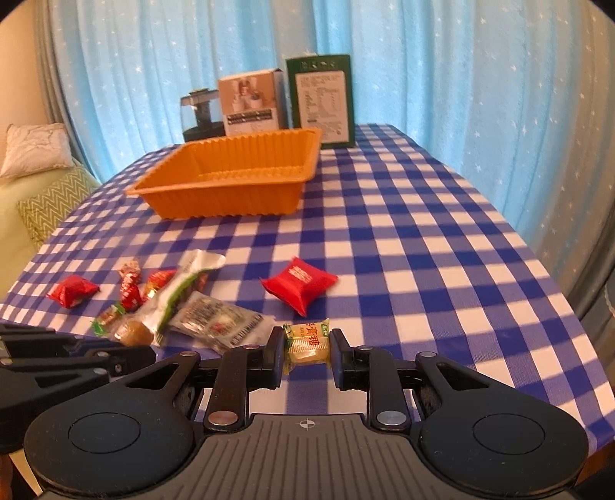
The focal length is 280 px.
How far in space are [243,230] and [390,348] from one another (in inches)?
9.35

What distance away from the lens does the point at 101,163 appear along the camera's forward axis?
47.65 inches

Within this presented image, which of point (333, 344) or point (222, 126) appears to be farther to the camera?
point (222, 126)

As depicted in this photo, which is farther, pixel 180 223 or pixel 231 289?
pixel 180 223

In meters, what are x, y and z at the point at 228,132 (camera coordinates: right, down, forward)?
(-0.191, -0.326, 0.640)

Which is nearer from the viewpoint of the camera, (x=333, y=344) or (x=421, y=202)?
(x=333, y=344)

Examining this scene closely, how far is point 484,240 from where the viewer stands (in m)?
0.301

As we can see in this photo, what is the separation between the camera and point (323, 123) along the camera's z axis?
54.5cm

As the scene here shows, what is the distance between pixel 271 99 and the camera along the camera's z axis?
585 millimetres

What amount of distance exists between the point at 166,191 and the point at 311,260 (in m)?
0.230

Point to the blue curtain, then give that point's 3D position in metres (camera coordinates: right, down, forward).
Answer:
[461, 77], at (0.470, -0.567, 0.638)

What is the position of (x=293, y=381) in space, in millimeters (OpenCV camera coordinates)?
(-9, 85, 197)

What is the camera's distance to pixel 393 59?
0.649m

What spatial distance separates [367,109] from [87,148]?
1455 mm

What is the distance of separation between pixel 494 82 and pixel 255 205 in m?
0.831

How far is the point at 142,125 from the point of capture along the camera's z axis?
3.335ft

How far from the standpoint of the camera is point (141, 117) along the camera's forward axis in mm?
989

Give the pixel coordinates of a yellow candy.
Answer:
(308, 342)

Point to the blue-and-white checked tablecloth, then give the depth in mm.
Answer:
(423, 250), 298 mm

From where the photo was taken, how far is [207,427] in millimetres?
53
